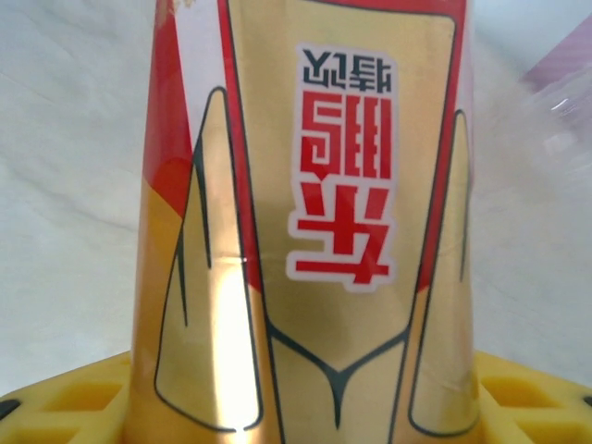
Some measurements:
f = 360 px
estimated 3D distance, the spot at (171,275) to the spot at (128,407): 2.4cm
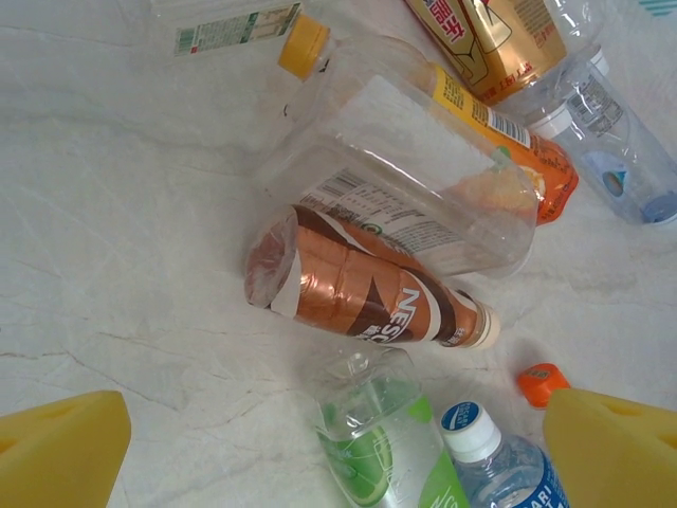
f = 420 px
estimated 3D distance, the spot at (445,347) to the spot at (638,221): 23.6cm
